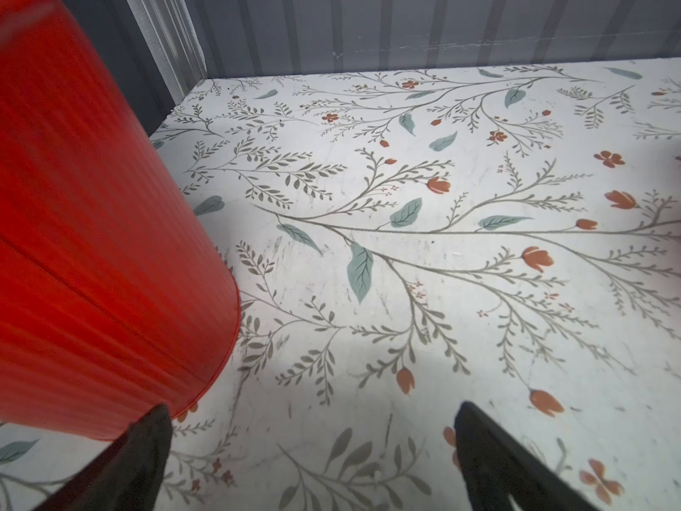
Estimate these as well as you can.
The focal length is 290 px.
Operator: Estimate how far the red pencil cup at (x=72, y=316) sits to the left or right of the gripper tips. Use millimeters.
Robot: 65 millimeters to the left
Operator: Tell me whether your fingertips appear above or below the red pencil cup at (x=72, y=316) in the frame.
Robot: below
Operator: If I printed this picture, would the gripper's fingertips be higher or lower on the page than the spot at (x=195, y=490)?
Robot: higher
